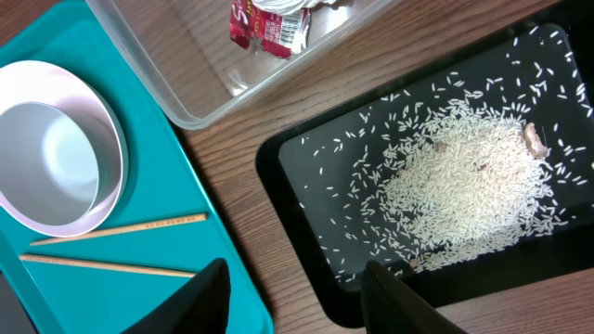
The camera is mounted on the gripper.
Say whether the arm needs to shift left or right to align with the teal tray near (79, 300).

left

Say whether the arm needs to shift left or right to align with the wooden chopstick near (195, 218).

left

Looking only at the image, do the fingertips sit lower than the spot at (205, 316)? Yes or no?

no

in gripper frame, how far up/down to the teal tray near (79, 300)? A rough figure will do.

down by 9 inches

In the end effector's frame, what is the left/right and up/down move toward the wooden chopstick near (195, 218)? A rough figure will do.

left by 4 inches and down by 4 inches

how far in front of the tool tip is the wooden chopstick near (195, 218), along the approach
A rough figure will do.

8 inches

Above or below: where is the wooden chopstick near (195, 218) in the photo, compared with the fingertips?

above

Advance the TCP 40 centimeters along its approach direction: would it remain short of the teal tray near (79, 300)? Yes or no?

no

